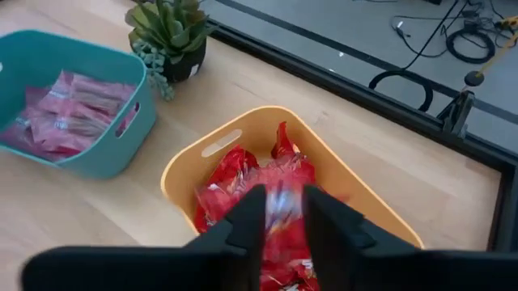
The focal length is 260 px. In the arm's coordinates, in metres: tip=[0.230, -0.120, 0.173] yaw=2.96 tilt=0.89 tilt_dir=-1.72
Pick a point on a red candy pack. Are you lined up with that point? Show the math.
Red candy pack: pixel (286, 174)
Going straight down, the gripper lands at: (280, 246)
Gap right in the image ≈ 0.008 m
Gap up in the image ≈ 0.065 m
Image right, in the arm's axes = (cos(yaw), sin(yaw)) = (cos(2.96), sin(2.96)) = (-0.984, 0.181)
Image up, in the arm's axes = (-sin(yaw), cos(yaw)) = (-0.181, -0.984)
Move = gap right × image right + gap up × image up = 0.008 × (-0.984, 0.181) + 0.065 × (-0.181, -0.984) = (-0.020, -0.063) m
New position = tip + move = (0.230, -0.120) + (-0.020, -0.063) = (0.210, -0.183) m
Length of the move = √((-0.020)² + (-0.063)²) = 0.066 m
Lined up (within 0.02 m)? 0.066 ≥ 0.02, so no
